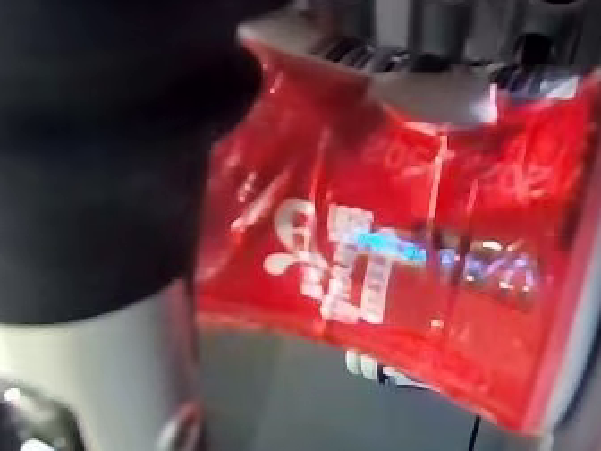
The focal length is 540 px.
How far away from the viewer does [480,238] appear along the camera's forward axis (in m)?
0.08

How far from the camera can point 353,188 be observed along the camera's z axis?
0.09 metres

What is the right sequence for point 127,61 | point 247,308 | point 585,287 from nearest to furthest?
1. point 127,61
2. point 585,287
3. point 247,308

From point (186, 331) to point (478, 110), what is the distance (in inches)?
2.17

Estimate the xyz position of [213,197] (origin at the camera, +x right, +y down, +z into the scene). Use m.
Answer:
(-0.015, -0.005, 0.097)

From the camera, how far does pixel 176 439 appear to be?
0.08 metres

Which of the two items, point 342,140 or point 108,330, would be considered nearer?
point 108,330

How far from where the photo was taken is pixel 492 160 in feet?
0.27

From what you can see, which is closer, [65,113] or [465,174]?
[65,113]

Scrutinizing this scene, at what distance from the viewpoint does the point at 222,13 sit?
54mm

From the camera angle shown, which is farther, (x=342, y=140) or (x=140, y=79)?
(x=342, y=140)

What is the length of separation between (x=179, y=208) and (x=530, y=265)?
0.168 ft

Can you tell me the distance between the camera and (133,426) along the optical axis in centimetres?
7.8

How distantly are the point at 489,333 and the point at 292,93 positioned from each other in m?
0.05

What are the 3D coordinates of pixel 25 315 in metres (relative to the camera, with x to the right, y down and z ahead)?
(-0.031, 0.010, 0.067)

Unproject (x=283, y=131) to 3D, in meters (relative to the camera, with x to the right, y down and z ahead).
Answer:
(-0.003, -0.016, 0.093)

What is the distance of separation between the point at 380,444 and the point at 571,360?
25.1 centimetres

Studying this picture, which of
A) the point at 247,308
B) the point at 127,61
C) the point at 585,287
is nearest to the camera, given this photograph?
the point at 127,61

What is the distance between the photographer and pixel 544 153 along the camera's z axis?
7.9cm

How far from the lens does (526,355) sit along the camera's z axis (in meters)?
0.08

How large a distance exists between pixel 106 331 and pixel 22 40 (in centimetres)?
3.6

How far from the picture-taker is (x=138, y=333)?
71mm
